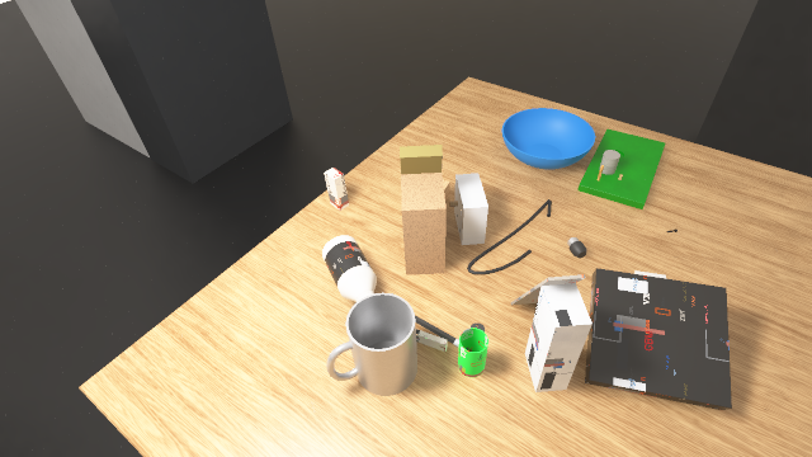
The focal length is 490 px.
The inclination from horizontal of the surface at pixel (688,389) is 21°.
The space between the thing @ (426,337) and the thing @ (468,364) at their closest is 0.9 inches.
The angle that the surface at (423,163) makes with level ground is 71°.
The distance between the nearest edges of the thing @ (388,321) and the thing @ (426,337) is 0.4 inches.
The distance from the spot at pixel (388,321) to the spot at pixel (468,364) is 4.8 inches.
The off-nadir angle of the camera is 45°.
